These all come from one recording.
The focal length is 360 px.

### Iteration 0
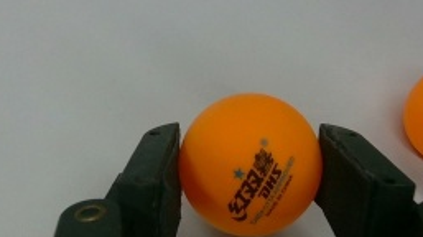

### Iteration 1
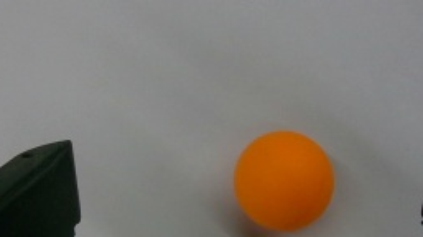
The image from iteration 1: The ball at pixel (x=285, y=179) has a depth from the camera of thirteen centimetres.
